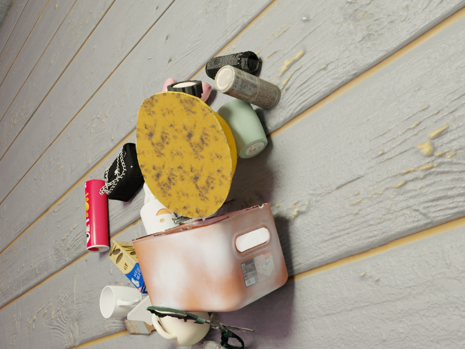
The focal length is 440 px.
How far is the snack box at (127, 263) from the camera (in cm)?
118.2
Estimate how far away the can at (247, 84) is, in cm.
87.8
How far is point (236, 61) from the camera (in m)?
0.964
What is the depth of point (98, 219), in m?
1.357
